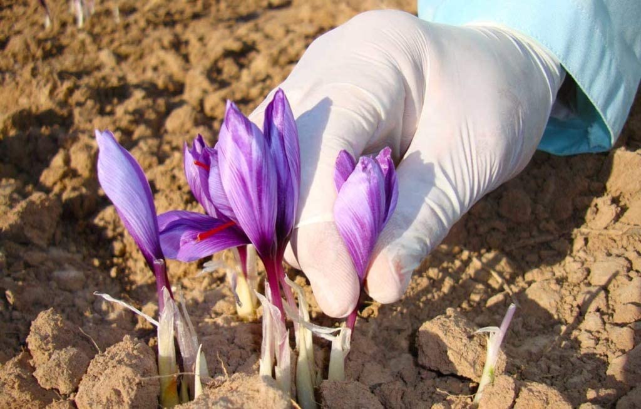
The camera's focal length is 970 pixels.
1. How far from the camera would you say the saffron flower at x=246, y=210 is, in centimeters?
27.2 centimeters.
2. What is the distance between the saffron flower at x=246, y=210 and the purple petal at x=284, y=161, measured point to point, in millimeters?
19 millimeters.
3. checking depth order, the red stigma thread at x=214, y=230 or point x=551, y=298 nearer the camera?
The red stigma thread at x=214, y=230.
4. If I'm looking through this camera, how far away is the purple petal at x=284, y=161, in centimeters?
28.1 centimeters.
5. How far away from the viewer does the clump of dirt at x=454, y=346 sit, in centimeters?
29.8 centimeters.
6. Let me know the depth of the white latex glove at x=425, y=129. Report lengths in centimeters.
33.5 centimeters.
